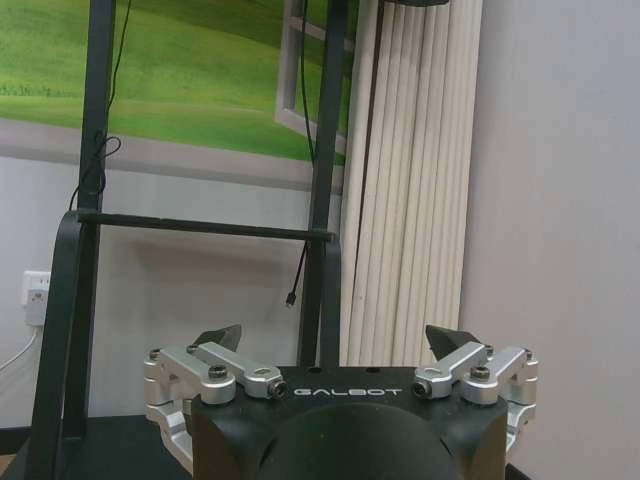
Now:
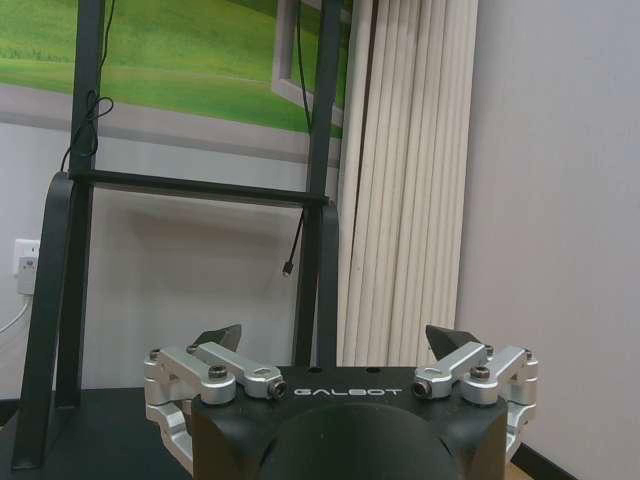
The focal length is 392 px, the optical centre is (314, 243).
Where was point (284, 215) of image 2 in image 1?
[288, 243]
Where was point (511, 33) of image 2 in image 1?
[512, 65]
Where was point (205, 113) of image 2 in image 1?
[210, 144]
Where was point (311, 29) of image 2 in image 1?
[315, 60]
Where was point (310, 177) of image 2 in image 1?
[313, 206]
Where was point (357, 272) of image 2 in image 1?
[359, 301]
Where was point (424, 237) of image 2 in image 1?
[426, 265]
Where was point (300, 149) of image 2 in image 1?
[304, 177]
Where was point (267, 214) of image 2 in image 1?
[271, 242]
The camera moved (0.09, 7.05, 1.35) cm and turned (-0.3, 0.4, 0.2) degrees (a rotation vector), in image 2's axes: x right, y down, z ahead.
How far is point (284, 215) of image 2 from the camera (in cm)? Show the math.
In image 1: (288, 243)
Lens distortion: small
Corrected for the turn = (288, 243) rotated by (0.3, -0.4, -0.2) degrees = (285, 241)
Shift in y = 241 - 215 = 26 px
Pixels from centre = 241 - 243 = -2 px
Depth = (focal length × move down - pixels from centre × move ahead) / shift = (392 × 7.05 - (-2) × 1.35) / 26 = (2763.6 - (-2.7)) / 26 = 2766.3 / 26 = 106.4 cm
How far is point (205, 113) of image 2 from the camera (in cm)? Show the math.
In image 1: (210, 144)
Lens distortion: small
Corrected for the turn = (210, 144) rotated by (0.3, -0.4, -0.2) degrees = (207, 142)
Shift in y = 142 - 113 = 29 px
Pixels from centre = 142 - 243 = -101 px
Depth = (focal length × move down - pixels from centre × move ahead) / shift = (392 × 7.05 - (-101) × 1.35) / 29 = (2763.6 - (-136.35)) / 29 = 2899.95 / 29 = 100.0 cm
